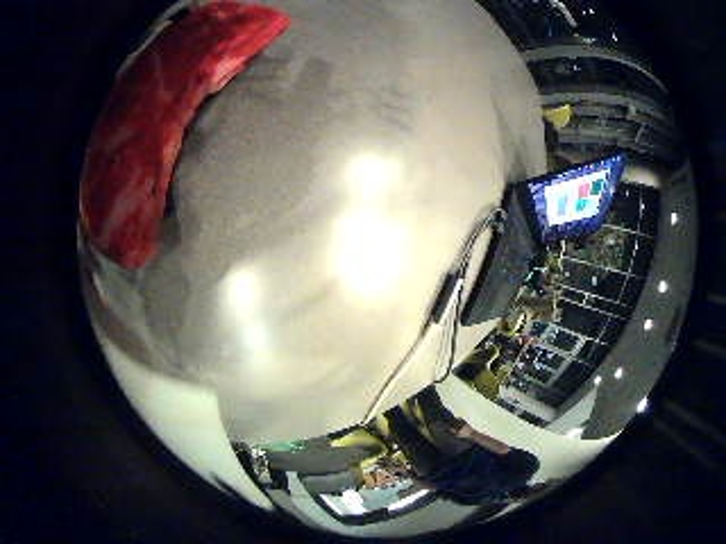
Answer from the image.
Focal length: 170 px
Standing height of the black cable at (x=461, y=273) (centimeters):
2.3
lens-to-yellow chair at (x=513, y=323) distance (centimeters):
206.3
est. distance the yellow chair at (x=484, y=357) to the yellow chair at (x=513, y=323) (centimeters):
75.7
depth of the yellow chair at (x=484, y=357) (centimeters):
181.8
